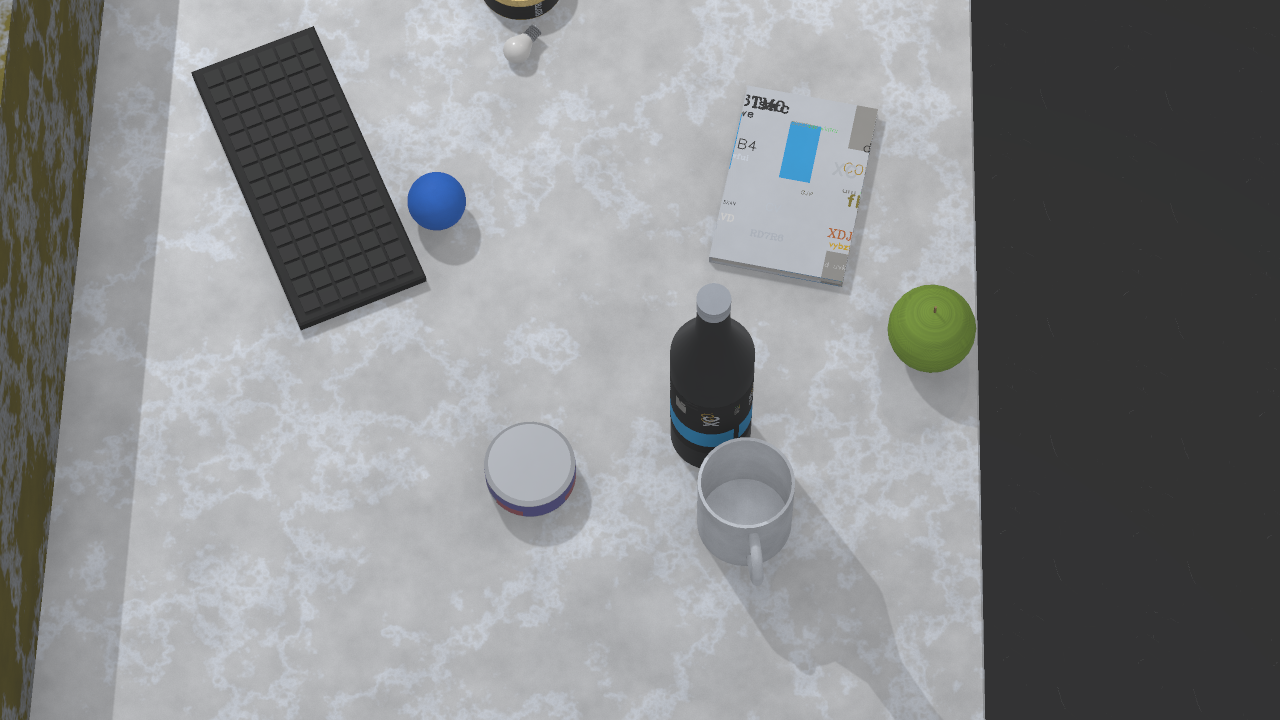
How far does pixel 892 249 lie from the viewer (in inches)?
121.82

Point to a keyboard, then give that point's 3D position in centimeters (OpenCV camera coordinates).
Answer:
(308,178), at (-32.3, -17.7, 311.6)

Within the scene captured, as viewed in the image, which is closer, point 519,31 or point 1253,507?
point 519,31

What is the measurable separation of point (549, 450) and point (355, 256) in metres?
0.285

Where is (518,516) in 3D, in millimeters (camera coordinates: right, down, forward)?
(-113, 146, 2988)

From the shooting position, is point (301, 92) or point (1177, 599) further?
point (1177, 599)

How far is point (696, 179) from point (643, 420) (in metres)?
0.260

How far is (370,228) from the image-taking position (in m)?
3.091

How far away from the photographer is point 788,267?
307.4cm

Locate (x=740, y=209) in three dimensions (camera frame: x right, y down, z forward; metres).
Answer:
(0.097, -0.146, 3.099)

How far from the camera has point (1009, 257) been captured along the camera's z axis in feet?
12.392

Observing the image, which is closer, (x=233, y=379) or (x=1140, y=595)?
(x=233, y=379)

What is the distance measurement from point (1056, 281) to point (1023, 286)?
1.56 inches

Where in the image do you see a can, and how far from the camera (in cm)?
(530,469), 296.9 cm

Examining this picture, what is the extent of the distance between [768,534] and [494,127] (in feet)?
1.734

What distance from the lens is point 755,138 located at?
3.130m

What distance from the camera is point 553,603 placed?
295.3 cm

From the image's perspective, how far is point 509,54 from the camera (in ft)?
10.371

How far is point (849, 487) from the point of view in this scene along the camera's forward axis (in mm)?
2996
